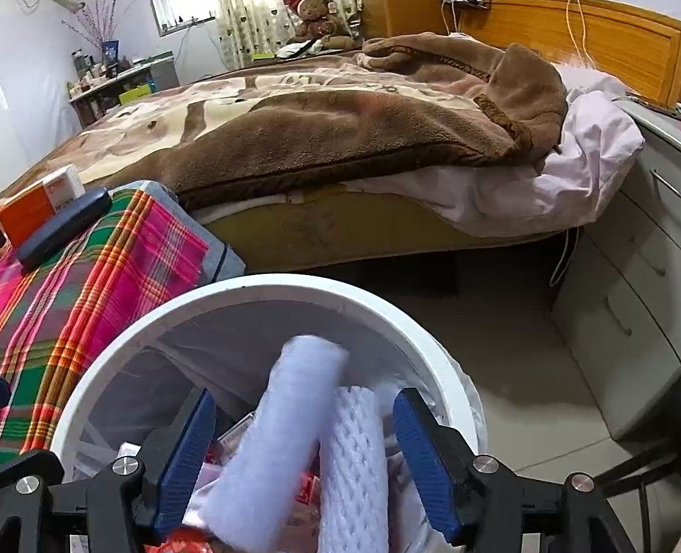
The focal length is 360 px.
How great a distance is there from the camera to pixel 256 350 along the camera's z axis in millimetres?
255

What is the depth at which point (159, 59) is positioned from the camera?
205.5 centimetres

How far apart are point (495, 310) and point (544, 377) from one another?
0.705 ft

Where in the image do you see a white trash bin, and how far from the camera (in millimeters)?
[252, 286], 232 millimeters

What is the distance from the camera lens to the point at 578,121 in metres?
0.445

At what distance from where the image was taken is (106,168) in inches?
28.76

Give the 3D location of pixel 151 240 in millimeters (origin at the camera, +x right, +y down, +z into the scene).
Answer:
(-221, -47, 377)

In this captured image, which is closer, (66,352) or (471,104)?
(66,352)

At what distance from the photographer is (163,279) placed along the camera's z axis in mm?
371

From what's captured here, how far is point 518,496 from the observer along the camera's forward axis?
62 millimetres

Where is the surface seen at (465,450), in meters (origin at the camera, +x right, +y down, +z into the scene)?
(0.034, 0.045, 0.082)

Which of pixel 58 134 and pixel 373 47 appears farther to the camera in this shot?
pixel 58 134

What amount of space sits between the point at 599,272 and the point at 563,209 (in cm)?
22.8

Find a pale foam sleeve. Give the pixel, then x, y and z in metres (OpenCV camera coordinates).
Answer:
(275,444), at (-0.029, 0.077, 0.149)

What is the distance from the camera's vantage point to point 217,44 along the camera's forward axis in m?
2.128

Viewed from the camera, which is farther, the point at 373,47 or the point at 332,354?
the point at 373,47

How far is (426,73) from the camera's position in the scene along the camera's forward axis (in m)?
0.966

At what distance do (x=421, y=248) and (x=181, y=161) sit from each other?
465 mm

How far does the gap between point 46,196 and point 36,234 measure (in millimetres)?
68

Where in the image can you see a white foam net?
(353, 496)
